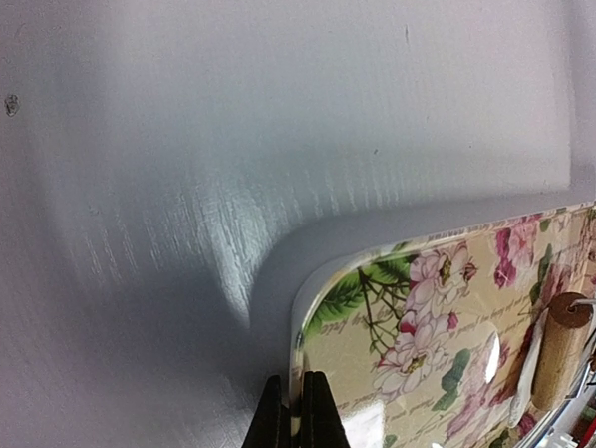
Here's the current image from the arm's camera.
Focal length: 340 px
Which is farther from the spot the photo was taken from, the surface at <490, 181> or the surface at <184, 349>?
The surface at <490, 181>.

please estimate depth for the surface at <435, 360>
13.2 cm.

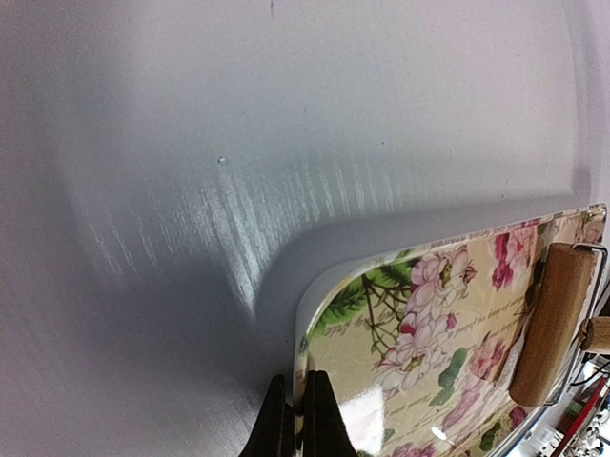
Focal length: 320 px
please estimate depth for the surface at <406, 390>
12.1 cm.

